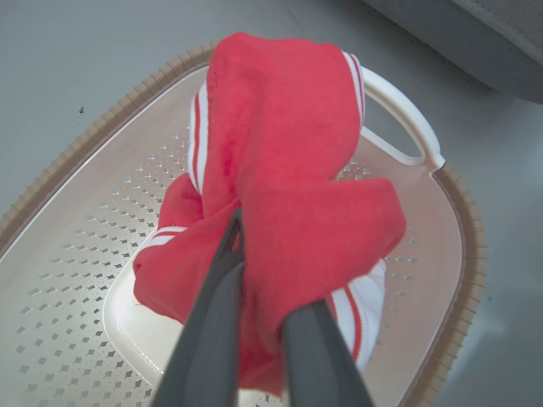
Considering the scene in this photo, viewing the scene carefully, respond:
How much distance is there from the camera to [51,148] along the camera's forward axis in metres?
0.313

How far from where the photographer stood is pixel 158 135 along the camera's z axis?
200 mm

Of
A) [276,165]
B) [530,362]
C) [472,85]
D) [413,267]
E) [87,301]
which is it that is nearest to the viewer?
[276,165]

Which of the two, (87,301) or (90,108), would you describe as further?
(90,108)

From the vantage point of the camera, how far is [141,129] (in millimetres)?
184

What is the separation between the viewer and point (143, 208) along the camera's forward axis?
250mm

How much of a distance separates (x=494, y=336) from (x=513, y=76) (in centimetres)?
27.0

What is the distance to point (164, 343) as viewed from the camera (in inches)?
10.68

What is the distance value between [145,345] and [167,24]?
38.2 cm

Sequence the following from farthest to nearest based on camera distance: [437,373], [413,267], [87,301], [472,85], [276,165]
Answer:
[472,85] > [87,301] > [413,267] > [437,373] > [276,165]

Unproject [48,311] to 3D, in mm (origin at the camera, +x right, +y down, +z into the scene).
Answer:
(-170, 83, 204)

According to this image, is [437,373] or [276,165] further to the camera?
[437,373]

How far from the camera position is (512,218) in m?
0.319

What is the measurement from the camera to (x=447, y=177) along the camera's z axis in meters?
0.158

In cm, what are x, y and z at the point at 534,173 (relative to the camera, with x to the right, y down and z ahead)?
(32.2, -3.7, 32.9)

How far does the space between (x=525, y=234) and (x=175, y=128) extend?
15.62 inches

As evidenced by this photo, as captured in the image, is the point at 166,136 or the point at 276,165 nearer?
the point at 276,165

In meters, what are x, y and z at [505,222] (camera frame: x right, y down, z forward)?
(0.274, 0.022, 0.319)

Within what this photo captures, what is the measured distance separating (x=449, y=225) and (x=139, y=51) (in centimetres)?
38.4

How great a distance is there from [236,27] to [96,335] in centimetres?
37.9

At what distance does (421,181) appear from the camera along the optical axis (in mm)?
173

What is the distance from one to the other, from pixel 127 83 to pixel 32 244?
0.238 meters

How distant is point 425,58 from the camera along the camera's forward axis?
0.346 meters
